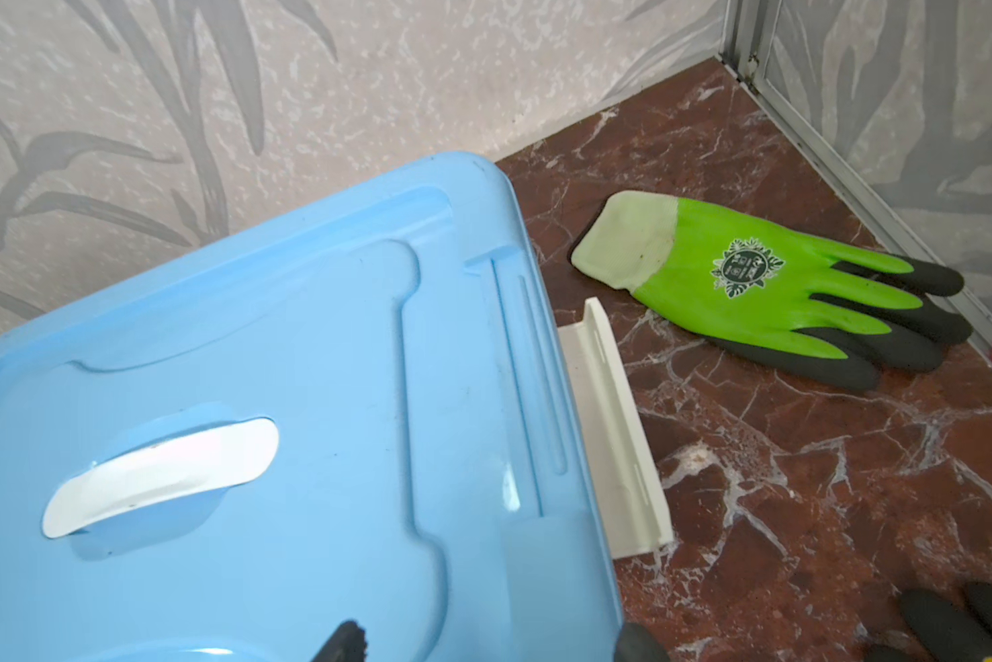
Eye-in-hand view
**From the camera's viewpoint, on which side of the blue lid seen at <100, 653> is the green glove seen at <767, 289> located: right or left?**
Right

**If a point cloud filter discards everything beyond a cutoff distance, which of the white handle seen at <221, 457> or the green glove seen at <767, 289> could survive while the other is cut?**
The white handle

**If a divider were set up midway between the white handle seen at <221, 457> and the green glove seen at <767, 289>, which compartment would the green glove seen at <767, 289> end up in, from the camera's view: right or left?**
Right

**To tow the blue lid seen at <100, 653> closer to the centre of the photo, which side of it should the rope be tied to, right or left?**
Right

**Looking at this photo directly, which side of the picture is the white handle seen at <221, 457> on, right or left?**
Left

**Does the green glove seen at <767, 289> fail to be nearer the lens than the white handle seen at <221, 457>?**
Yes

